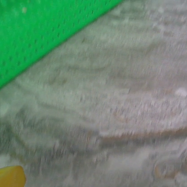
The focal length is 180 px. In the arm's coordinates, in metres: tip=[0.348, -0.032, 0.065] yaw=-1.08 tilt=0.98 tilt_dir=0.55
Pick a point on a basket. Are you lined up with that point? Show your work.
Basket: pixel (17, 41)
Going straight down, the gripper lands at: (118, 186)
Offset right in the picture ≈ -0.082 m
Offset up in the picture ≈ 0.112 m
Picture right, in the arm's axes = (cos(yaw), sin(yaw)) = (cos(-1.08), sin(-1.08)) = (0.471, -0.882)
Picture up, in the arm's axes = (-sin(yaw), cos(yaw)) = (0.882, 0.471)
Move = offset right × picture right + offset up × picture up = -0.082 × (0.471, -0.882) + 0.112 × (0.882, 0.471) = (0.060, 0.125) m
New position = tip + move = (0.348, -0.032) + (0.060, 0.125) = (0.408, 0.093) m
Length of the move = √(0.060² + 0.125²) = 0.139 m
Lined up (within 0.02 m)? 0.139 ≥ 0.02, so no
